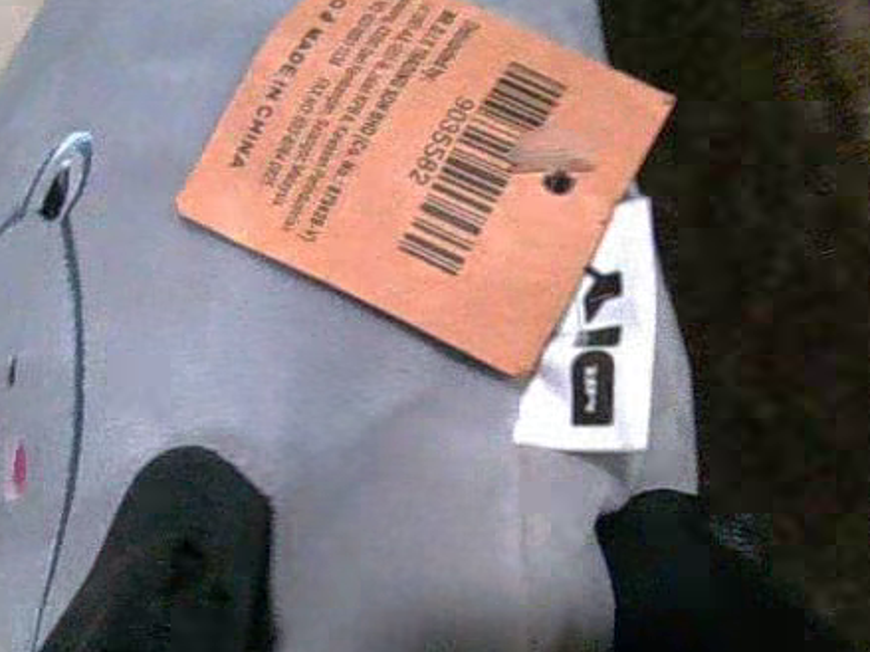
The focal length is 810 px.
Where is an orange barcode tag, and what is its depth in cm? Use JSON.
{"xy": [415, 151], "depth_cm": 9.9}
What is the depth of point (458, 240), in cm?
9.6
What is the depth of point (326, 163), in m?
0.102
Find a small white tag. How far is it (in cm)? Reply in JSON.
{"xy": [587, 399], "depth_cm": 9.3}
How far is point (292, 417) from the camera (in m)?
0.099
